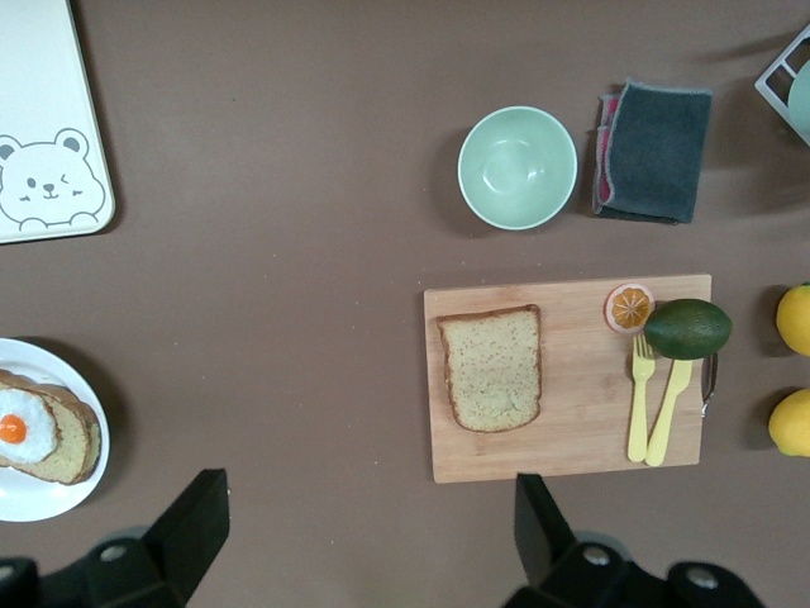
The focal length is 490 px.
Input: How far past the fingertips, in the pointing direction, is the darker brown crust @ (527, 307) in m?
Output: 0.395
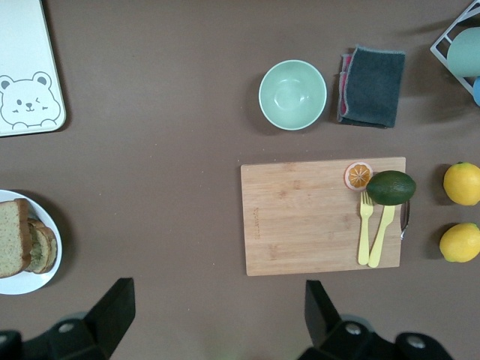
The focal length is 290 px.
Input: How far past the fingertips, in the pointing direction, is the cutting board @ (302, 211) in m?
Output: 0.424
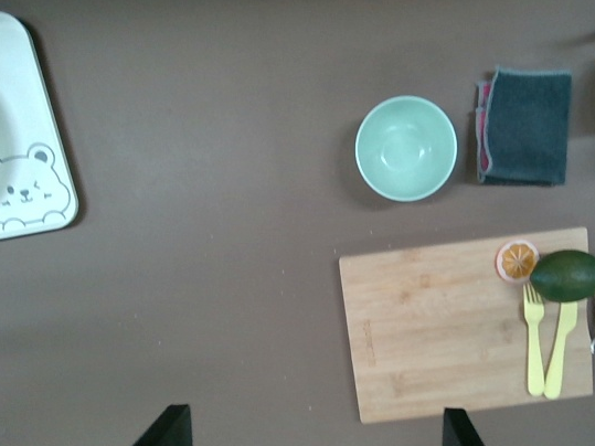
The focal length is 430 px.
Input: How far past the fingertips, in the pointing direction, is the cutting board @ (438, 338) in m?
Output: 0.409
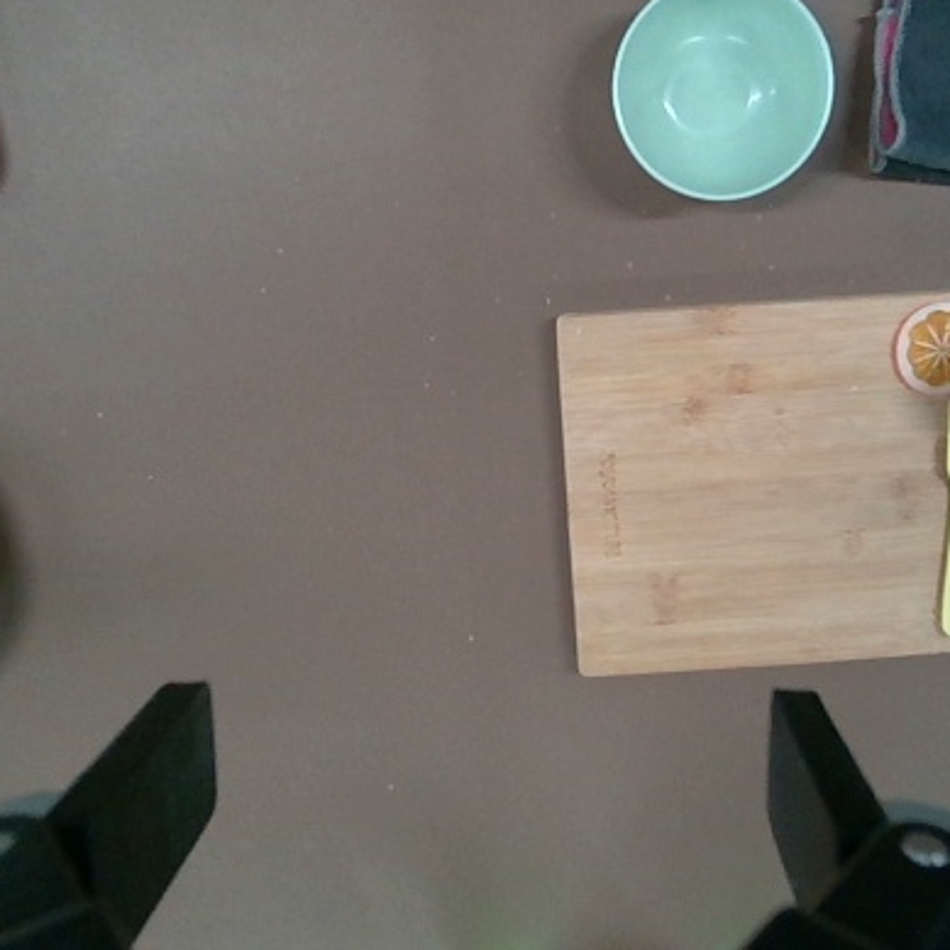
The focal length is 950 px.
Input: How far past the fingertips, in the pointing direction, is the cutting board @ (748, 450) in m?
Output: 0.423
